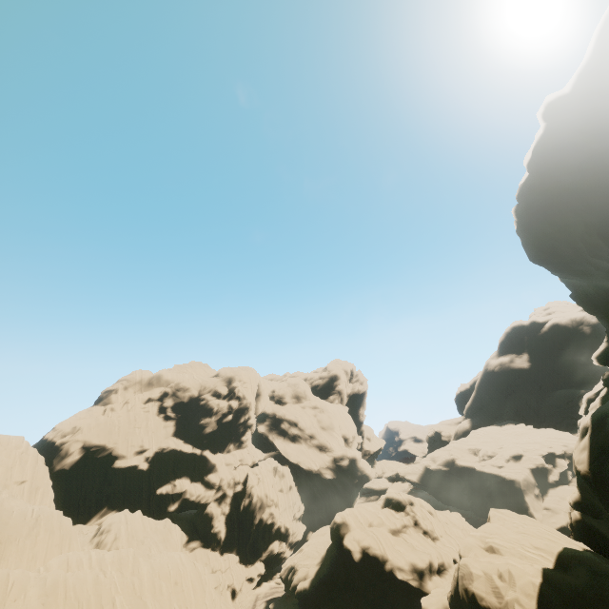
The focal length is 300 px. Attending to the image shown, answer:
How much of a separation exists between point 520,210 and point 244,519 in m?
60.6

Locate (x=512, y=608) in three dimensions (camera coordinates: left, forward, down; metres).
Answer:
(-11.12, 16.28, 16.26)

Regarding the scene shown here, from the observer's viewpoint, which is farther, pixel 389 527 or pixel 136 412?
pixel 136 412

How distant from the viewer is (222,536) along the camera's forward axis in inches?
1902

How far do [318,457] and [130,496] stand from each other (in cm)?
3965

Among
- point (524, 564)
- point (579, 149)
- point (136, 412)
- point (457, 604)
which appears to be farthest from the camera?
point (136, 412)

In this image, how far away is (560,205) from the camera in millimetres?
28938

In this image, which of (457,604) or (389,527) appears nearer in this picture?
(457,604)

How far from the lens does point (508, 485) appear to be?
54.1m

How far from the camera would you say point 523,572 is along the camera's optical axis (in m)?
17.6

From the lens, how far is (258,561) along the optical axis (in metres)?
50.8

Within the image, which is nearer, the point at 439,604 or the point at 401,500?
the point at 439,604

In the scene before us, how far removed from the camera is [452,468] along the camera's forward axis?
2557 inches

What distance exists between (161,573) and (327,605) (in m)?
18.2

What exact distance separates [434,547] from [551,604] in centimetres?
2121

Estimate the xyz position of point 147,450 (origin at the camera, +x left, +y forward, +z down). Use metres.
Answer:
(28.26, 54.97, 26.37)

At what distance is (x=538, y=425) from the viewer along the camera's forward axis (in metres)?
76.9

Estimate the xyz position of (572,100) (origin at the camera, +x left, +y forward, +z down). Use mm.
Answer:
(-23573, 26797, -17962)

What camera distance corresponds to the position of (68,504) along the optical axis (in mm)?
46969

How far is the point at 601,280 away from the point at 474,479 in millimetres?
47376

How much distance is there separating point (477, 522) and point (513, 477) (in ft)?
58.3

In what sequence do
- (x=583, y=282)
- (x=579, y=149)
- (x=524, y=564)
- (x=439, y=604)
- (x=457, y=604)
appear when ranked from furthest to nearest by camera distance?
(x=583, y=282) → (x=579, y=149) → (x=439, y=604) → (x=457, y=604) → (x=524, y=564)

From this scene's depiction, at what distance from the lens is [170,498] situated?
167 feet
